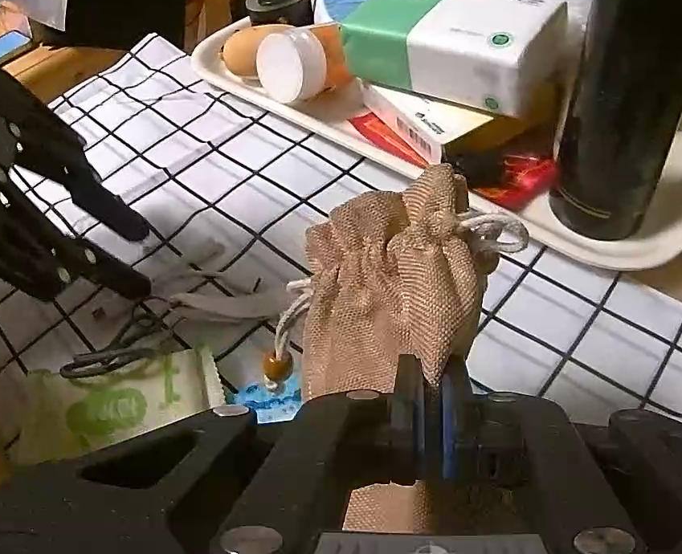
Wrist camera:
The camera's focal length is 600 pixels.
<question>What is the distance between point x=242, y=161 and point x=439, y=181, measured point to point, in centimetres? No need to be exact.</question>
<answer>Approx. 28 cm.</answer>
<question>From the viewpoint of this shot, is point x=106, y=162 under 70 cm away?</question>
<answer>Yep.</answer>
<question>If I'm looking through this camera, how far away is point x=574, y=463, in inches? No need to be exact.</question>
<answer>Approx. 3 in.</answer>
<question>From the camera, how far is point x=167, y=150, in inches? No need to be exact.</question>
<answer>Approx. 17 in.</answer>
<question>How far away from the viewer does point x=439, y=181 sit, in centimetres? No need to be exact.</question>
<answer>Approx. 16 cm.</answer>
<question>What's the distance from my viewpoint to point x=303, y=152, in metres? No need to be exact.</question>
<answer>Approx. 0.42 m.</answer>
